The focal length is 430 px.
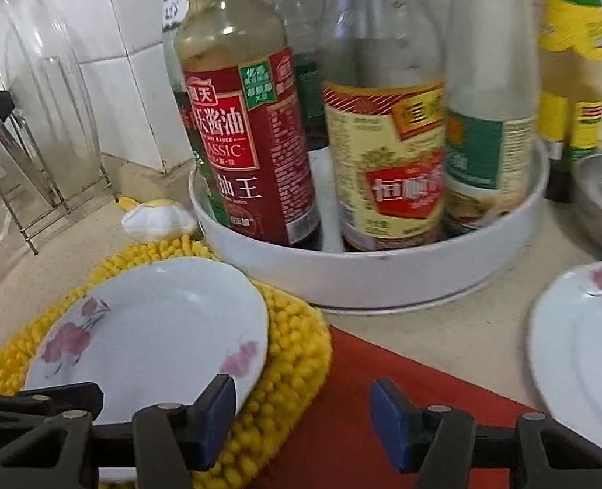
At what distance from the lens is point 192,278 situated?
11.76 inches

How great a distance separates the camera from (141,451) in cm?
6.9

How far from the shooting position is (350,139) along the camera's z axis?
0.21 metres

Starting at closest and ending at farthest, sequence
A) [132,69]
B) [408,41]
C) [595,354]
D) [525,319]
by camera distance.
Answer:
[408,41] < [595,354] < [525,319] < [132,69]

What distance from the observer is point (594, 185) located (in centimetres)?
30.2

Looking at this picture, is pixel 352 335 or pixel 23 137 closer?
pixel 352 335

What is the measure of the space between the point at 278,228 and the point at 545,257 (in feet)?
0.68

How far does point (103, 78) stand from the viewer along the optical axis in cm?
37.0

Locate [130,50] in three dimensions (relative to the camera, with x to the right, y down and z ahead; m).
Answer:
(-0.151, -0.175, 0.338)

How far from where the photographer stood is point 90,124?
1.313ft

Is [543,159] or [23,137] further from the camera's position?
[23,137]

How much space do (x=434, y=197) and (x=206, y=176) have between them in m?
0.17

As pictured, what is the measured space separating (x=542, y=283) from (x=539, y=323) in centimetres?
6.1

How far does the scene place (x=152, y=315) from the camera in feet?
0.93

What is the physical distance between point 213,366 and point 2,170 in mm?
327

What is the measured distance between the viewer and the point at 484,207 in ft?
0.85

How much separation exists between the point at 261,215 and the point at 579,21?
28.6 centimetres

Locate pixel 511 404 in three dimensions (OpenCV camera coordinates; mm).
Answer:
(117, 86, 207)

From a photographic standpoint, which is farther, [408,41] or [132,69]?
[132,69]

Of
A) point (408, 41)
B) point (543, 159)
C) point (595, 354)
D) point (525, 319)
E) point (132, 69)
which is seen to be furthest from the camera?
point (132, 69)

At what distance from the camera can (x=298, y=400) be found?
22.1 cm

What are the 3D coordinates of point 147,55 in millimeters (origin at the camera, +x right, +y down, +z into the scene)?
(-139, -174, 351)

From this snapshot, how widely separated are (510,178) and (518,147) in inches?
0.84
